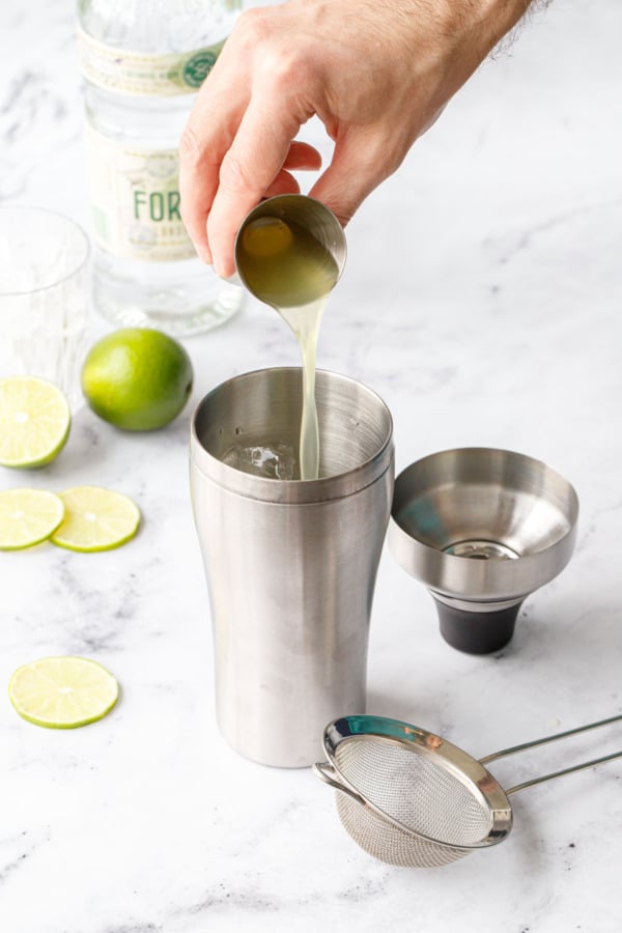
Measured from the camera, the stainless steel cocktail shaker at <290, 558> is 34 inches away.
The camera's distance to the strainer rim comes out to 35 inches.
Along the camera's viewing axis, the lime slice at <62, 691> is 38 inches out.
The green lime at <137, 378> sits 43 inches from the camera.
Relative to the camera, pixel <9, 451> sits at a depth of 43 inches.
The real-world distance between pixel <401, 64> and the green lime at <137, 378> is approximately 10 inches.
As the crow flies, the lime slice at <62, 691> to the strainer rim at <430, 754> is 7 inches.
